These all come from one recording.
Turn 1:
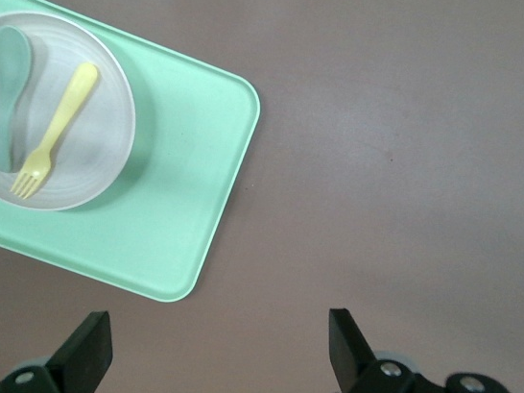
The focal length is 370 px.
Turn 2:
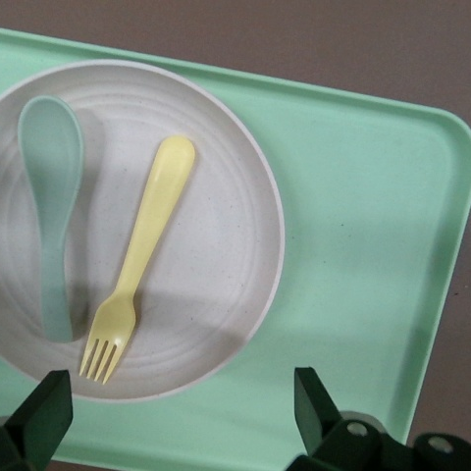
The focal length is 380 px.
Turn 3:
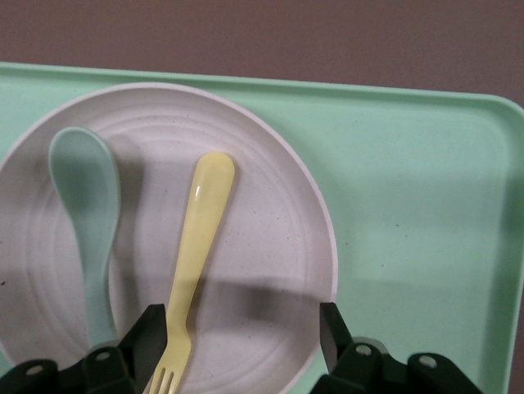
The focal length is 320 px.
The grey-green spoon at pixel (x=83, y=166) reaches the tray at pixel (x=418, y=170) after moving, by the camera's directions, 19.0 cm to the right, 0.1 cm down and 1.7 cm forward.
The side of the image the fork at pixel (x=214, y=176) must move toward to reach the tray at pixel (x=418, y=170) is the right.
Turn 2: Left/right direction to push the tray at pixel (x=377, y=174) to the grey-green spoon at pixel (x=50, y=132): left.
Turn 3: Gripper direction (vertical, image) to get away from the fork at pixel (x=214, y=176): down.
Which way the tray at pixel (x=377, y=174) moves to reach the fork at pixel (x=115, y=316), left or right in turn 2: left.
